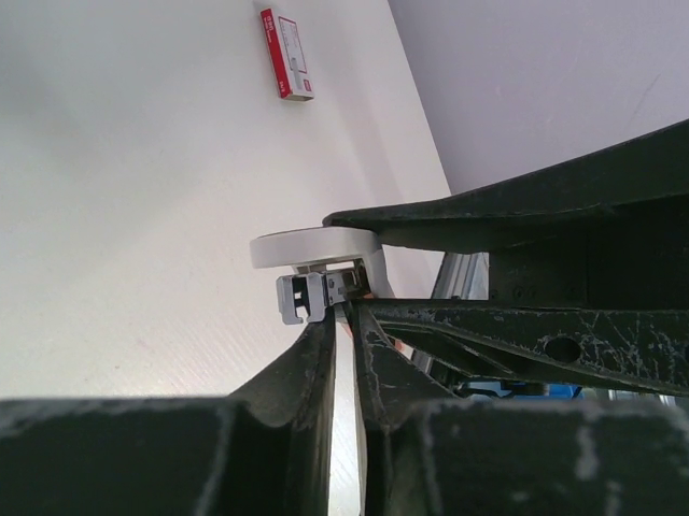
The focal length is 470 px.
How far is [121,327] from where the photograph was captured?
0.230 m

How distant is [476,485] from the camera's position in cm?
3.0

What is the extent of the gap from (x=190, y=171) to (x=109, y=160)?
5.3 centimetres

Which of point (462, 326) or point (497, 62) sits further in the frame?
point (497, 62)

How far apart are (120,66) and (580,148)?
664 millimetres

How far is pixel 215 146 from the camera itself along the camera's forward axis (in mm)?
306

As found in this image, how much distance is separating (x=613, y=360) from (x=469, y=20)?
0.649 metres

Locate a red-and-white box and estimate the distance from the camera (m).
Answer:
[287,54], 0.371 m

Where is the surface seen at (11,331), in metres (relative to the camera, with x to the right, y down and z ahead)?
(-0.135, 0.030, 0.188)

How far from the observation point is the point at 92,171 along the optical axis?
0.228 metres

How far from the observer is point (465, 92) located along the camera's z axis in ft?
2.334

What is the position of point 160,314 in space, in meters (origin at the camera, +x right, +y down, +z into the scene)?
(-0.099, 0.030, 0.251)

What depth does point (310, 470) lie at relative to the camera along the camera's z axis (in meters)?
0.062

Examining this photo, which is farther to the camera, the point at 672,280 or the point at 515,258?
the point at 515,258

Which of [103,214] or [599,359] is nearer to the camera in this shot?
[599,359]

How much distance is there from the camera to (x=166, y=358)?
25.0 centimetres

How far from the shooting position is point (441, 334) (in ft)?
0.516

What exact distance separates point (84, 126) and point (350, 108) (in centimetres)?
30.3
